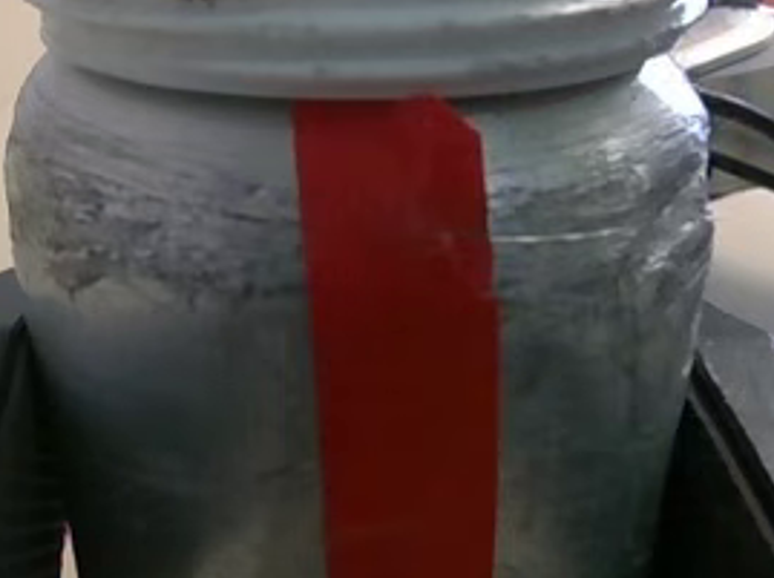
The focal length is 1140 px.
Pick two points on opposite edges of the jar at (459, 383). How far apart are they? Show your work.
True size ~ 3.9 cm
Endpoints: (44, 383), (683, 383)
Size in pixels = 683 - 44 = 639 px
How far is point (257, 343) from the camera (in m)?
0.062
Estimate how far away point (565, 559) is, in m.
0.067
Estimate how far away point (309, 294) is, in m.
0.060
